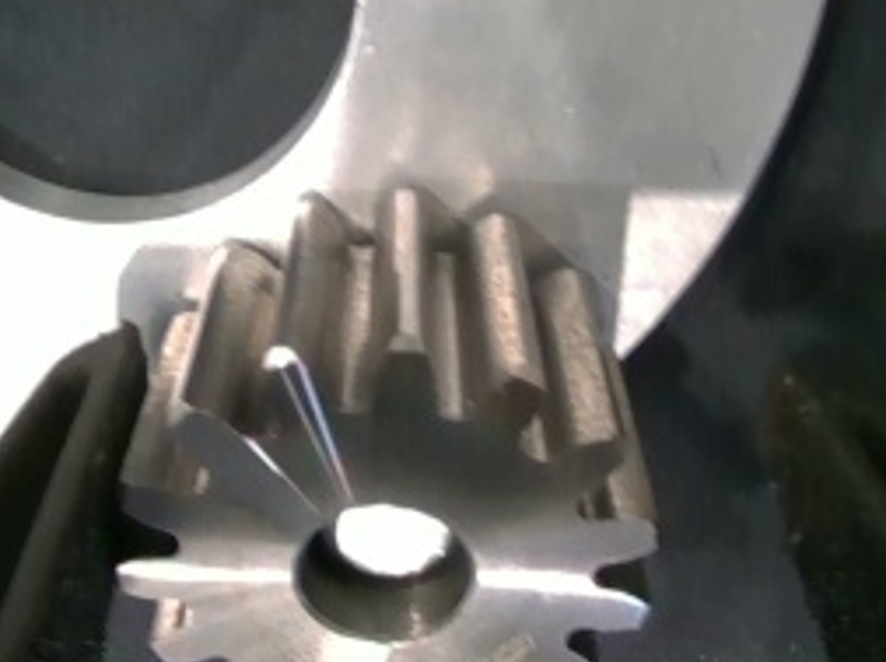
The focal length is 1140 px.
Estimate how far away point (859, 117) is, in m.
0.121
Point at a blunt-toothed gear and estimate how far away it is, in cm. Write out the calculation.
Location: (386, 474)
Edge pixels: (131, 461), (646, 479)
Size in the image = sqrt((646 - 131)^2 + (479 - 461)^2) = 515 px
True size ≈ 4.8 cm
Distance from the camera = focal length * true size / size in the image = 1140 * 4.8 / 515 = 10.6 cm
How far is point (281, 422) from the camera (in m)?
0.100
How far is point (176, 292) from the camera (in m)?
0.123
